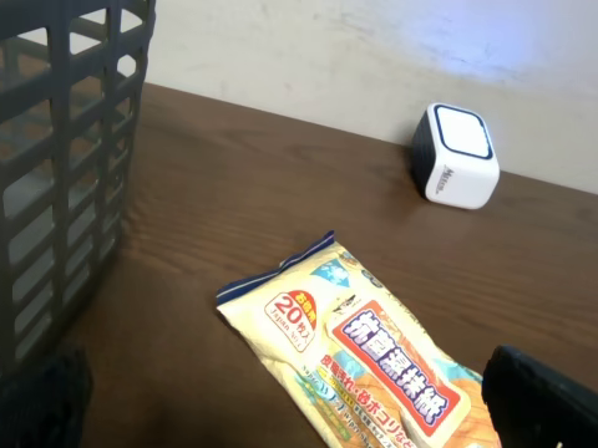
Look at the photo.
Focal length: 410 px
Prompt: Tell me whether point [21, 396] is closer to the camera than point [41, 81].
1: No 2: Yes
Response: 2

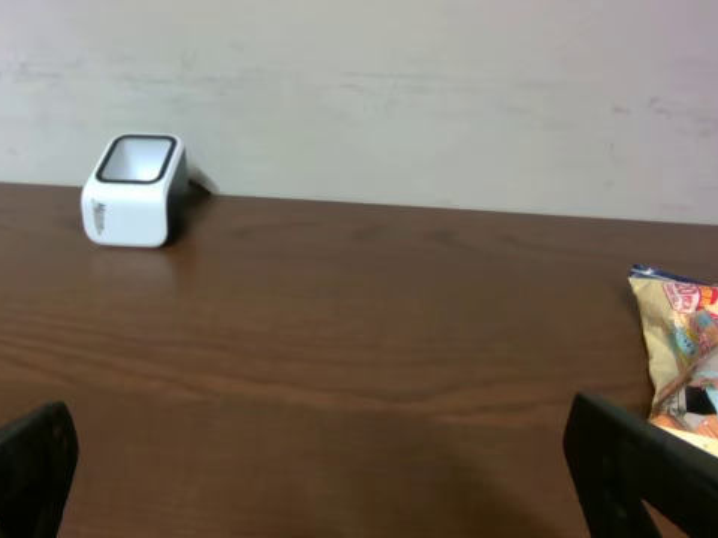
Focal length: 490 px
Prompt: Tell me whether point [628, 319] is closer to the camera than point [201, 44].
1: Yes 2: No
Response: 1

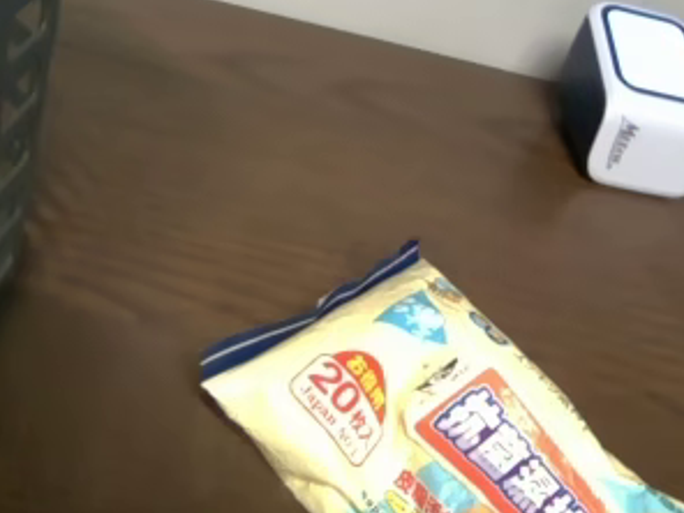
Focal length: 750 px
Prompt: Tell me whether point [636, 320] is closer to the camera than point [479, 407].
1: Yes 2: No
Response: 2

